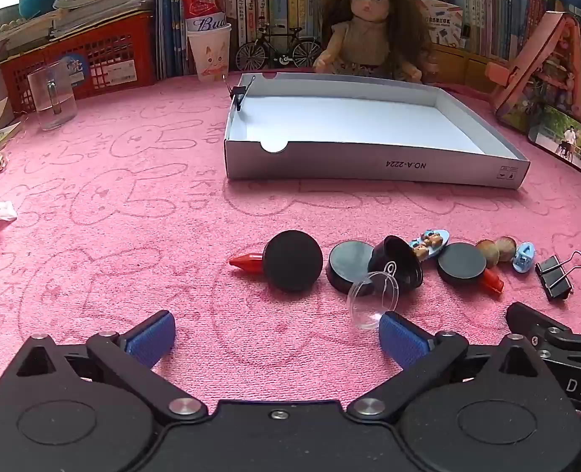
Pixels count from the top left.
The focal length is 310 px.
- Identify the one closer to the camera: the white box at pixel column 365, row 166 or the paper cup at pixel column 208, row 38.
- The white box
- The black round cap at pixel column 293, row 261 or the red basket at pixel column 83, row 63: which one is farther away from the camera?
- The red basket
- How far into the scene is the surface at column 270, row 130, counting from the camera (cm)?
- Approx. 31.7 cm
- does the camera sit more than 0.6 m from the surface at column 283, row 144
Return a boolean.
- False
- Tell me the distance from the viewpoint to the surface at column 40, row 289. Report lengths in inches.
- Approx. 6.3 in
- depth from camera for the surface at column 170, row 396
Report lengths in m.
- Approx. 0.062 m
